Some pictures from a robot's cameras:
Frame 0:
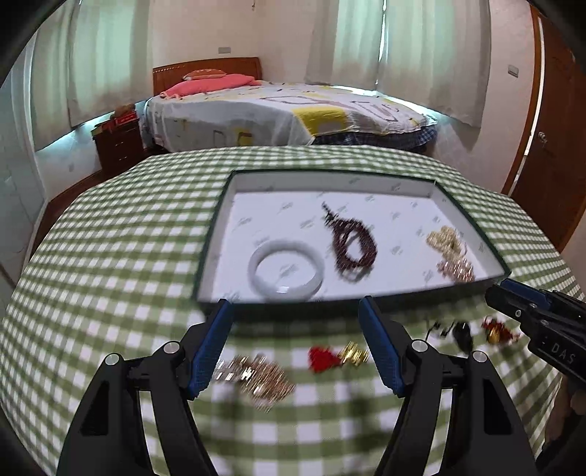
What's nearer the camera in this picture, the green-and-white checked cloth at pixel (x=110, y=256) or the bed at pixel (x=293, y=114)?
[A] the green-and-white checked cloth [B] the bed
[A] the green-and-white checked cloth
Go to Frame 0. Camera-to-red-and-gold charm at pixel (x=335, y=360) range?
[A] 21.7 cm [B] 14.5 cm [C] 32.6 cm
[B] 14.5 cm
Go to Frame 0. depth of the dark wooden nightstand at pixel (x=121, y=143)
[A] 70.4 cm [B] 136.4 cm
[B] 136.4 cm
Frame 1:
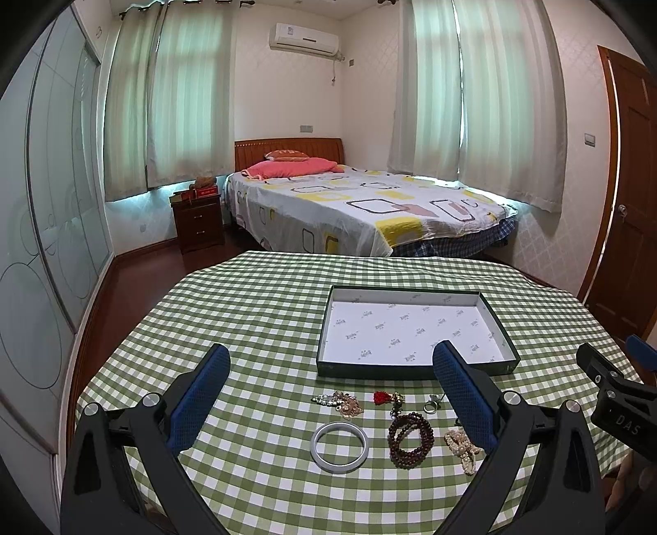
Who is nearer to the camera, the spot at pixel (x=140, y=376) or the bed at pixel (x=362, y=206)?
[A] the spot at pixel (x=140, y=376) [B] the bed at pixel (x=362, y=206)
[A] the spot at pixel (x=140, y=376)
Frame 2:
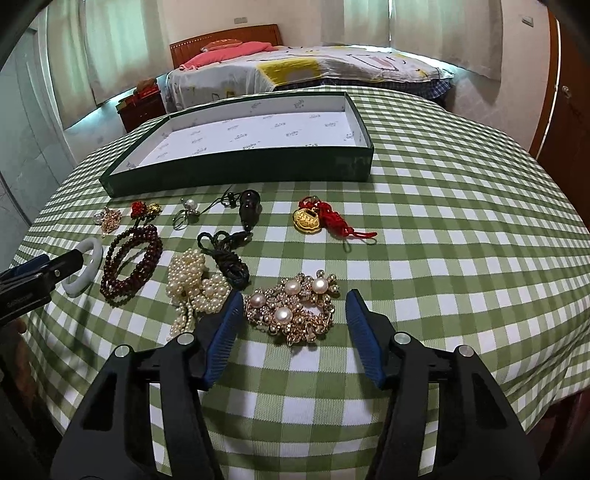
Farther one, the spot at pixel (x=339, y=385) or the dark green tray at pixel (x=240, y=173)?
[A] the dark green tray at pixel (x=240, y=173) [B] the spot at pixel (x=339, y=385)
[A] the dark green tray at pixel (x=240, y=173)
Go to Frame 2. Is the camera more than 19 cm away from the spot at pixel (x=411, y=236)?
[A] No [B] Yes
[A] No
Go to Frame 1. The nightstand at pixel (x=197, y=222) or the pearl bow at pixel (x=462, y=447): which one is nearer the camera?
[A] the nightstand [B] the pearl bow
[B] the pearl bow
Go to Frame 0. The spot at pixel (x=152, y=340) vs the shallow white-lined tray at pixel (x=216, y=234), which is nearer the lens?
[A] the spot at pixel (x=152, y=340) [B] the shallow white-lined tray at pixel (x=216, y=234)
[A] the spot at pixel (x=152, y=340)
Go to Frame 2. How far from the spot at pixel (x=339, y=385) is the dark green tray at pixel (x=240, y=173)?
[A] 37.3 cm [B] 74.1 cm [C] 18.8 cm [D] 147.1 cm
[C] 18.8 cm
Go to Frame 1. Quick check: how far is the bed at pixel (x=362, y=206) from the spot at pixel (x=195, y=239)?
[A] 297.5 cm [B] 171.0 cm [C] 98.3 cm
[B] 171.0 cm
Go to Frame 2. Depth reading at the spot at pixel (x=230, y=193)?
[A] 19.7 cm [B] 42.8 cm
[A] 19.7 cm
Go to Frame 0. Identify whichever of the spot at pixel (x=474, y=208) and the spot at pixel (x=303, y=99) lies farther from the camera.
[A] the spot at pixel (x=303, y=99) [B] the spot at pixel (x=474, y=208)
[A] the spot at pixel (x=303, y=99)
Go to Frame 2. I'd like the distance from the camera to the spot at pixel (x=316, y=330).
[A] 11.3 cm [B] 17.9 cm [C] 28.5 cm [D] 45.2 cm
[A] 11.3 cm
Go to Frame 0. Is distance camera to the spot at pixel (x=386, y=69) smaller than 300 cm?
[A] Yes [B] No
[A] Yes
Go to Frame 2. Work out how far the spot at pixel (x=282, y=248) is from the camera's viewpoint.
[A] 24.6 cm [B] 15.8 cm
[B] 15.8 cm
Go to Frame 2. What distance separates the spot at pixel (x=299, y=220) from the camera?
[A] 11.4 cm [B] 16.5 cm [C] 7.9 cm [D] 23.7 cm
[B] 16.5 cm
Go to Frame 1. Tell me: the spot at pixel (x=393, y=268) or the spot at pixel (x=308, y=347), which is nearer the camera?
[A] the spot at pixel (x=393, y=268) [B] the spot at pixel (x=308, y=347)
[B] the spot at pixel (x=308, y=347)
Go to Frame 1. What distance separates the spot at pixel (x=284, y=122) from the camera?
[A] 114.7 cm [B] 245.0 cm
[B] 245.0 cm
